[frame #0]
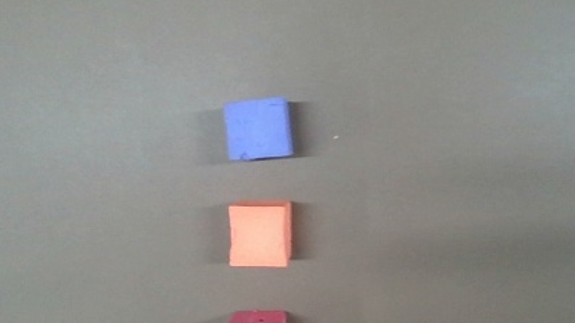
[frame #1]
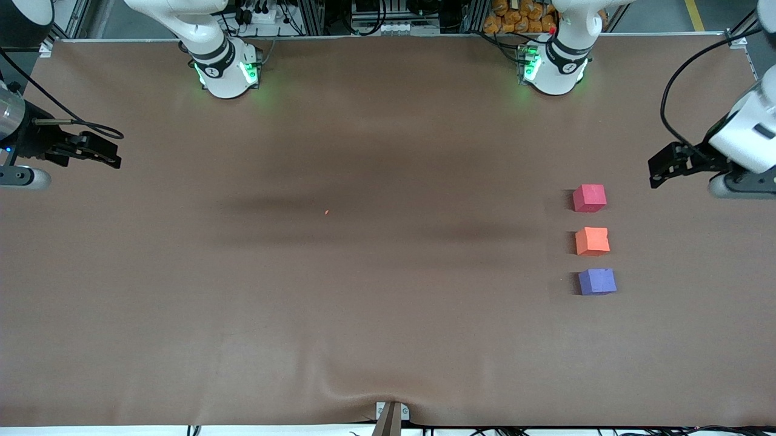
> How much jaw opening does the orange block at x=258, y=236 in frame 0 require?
Approx. 63 mm
